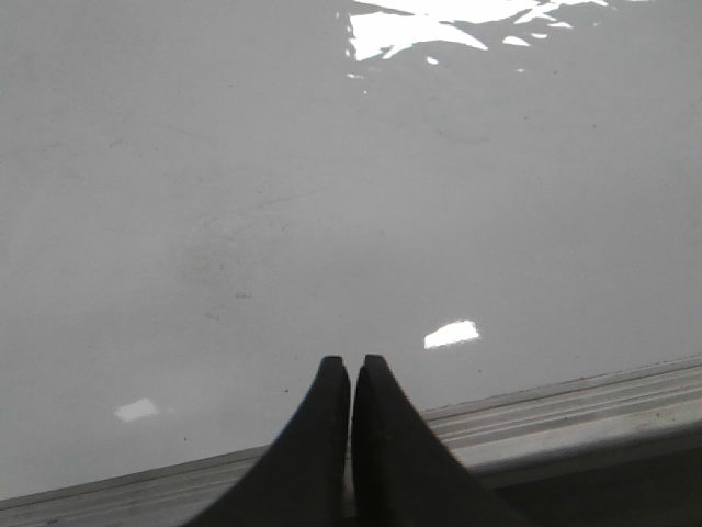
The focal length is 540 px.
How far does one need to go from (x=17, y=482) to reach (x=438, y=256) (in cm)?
15.5

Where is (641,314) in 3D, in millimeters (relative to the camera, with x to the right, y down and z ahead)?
(92, 23, 174)

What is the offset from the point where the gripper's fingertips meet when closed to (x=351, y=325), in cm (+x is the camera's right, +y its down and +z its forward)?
(0.0, -0.6, 6.1)

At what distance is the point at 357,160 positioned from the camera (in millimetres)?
186

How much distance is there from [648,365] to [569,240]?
0.04 metres

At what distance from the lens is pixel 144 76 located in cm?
19.1

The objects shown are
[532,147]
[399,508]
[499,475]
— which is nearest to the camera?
[399,508]

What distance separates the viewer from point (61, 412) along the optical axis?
0.17m

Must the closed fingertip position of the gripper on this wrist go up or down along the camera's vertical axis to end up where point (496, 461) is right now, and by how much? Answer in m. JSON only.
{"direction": "down", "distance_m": 0.033}

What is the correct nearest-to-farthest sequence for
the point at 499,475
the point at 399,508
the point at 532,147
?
the point at 399,508
the point at 499,475
the point at 532,147

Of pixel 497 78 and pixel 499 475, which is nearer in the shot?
pixel 499 475

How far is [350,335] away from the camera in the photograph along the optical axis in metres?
0.18

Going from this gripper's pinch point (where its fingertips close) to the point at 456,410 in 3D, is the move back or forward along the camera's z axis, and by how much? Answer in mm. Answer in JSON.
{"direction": "forward", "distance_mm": 53}

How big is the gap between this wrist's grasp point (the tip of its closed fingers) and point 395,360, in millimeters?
61

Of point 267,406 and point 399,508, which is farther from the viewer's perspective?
point 267,406

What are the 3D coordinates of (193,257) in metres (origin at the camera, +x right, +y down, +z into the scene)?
(-0.053, 0.005, 0.182)

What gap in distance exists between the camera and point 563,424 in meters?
0.17

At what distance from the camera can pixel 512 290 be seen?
0.18 metres

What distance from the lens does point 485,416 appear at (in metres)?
0.17

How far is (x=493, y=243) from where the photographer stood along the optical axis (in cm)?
18.2

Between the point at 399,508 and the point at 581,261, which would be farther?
the point at 581,261

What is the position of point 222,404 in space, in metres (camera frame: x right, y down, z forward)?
(-0.041, 0.052, 0.173)

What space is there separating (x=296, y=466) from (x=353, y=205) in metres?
0.12

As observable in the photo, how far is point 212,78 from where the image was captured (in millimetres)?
191

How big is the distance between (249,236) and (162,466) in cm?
7.7

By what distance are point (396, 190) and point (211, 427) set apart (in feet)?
0.32

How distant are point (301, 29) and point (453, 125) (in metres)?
0.06
